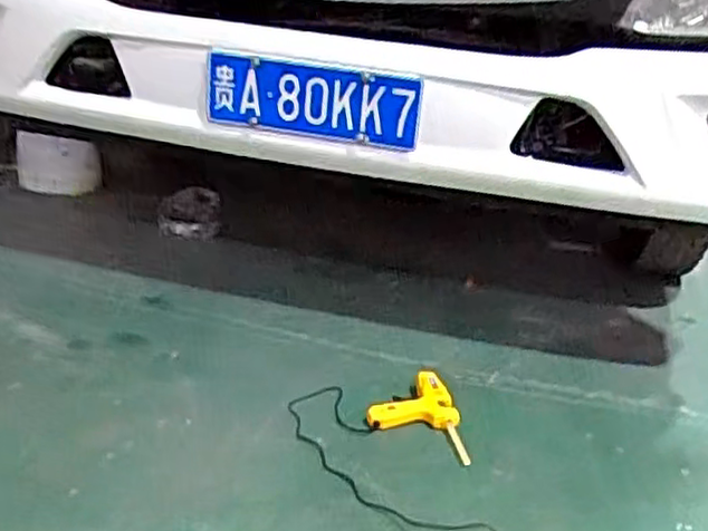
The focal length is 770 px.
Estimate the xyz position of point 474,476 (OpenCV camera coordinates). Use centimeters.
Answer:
(18.9, 33.3, 118.9)

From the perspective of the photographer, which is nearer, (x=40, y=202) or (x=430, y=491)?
(x=430, y=491)

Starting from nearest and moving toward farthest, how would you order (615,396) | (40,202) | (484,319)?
(615,396) < (484,319) < (40,202)

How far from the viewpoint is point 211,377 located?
1445 mm

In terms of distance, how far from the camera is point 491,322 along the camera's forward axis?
6.249ft

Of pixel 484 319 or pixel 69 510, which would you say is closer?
pixel 69 510

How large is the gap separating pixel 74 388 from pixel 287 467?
432 millimetres

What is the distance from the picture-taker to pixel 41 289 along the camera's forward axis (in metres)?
1.735

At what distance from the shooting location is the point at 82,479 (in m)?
1.129

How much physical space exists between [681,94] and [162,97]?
106.2 cm

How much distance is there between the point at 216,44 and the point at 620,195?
0.823 meters

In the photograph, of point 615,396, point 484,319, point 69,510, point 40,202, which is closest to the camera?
point 69,510

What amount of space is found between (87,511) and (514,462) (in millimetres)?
653

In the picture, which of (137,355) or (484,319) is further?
(484,319)

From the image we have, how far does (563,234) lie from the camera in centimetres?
228.8

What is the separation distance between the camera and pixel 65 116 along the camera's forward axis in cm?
168.5

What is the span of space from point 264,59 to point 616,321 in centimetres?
109.3

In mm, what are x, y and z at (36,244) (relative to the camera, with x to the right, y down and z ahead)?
(-969, -61, 2403)

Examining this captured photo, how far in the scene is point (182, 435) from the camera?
127.7 centimetres

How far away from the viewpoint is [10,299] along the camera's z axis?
168.1cm

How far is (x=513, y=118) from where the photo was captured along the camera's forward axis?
4.631ft

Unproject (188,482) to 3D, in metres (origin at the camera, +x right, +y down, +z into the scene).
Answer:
(-0.244, 0.321, 1.135)

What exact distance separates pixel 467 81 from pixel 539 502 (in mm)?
748
